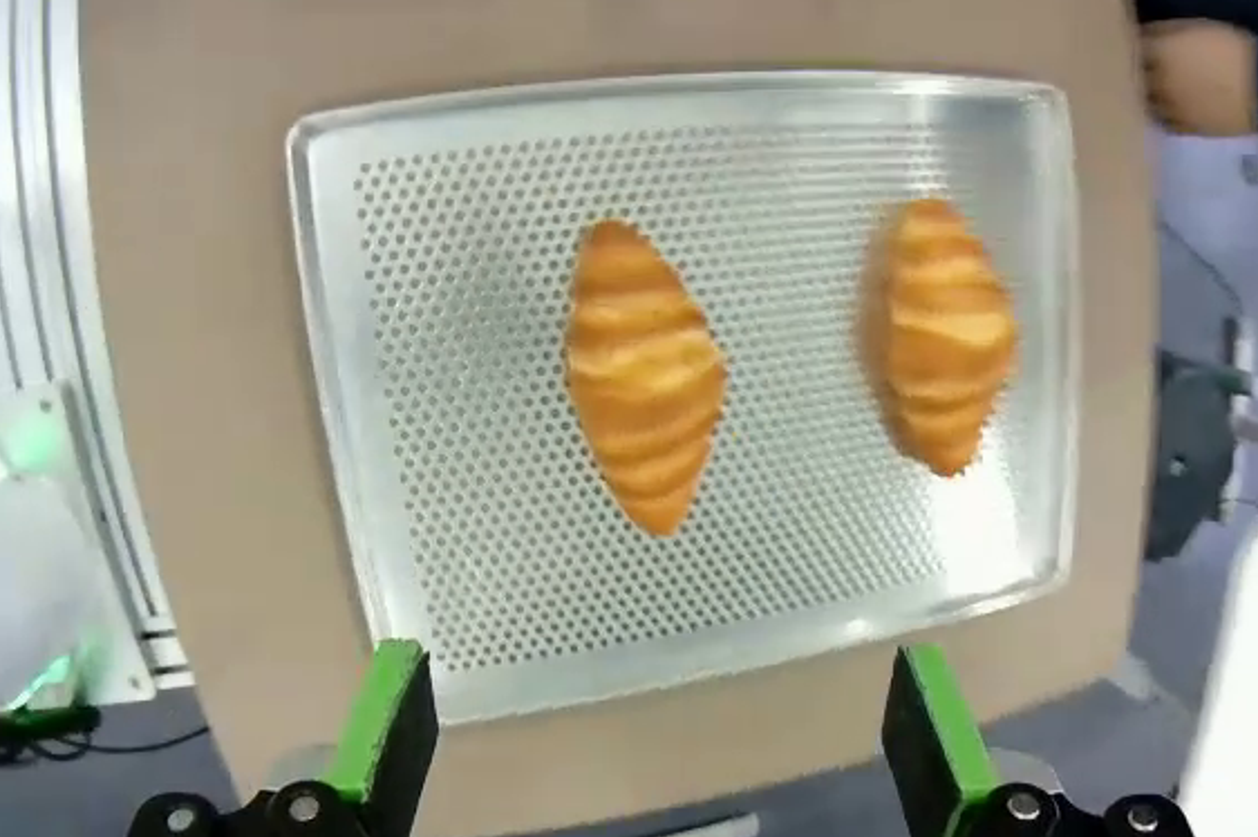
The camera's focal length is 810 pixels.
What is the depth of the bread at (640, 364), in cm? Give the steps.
Physical size ≈ 12.8 cm
Opposite edges: (585, 235), (695, 492)
Size in the image = √((695 - 585)² + (492 - 235)²) = 280 px
Distance from the camera = focal length · physical size / size in the image = 810 · 12.8 / 280 = 37.0 cm
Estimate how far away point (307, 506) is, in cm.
36.9
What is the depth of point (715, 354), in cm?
36.0
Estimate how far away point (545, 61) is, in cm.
34.7
